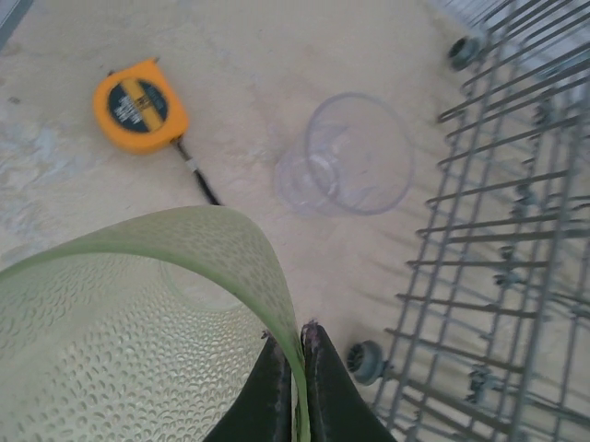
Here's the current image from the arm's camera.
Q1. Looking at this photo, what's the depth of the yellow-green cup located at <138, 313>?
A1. 0.131 meters.

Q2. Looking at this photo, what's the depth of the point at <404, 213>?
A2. 0.355 meters.

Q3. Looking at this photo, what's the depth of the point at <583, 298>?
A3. 0.429 meters.

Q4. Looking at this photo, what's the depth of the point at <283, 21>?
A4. 0.332 meters.

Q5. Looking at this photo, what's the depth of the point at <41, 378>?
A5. 0.105 meters.

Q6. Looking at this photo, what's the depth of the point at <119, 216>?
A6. 0.263 meters.

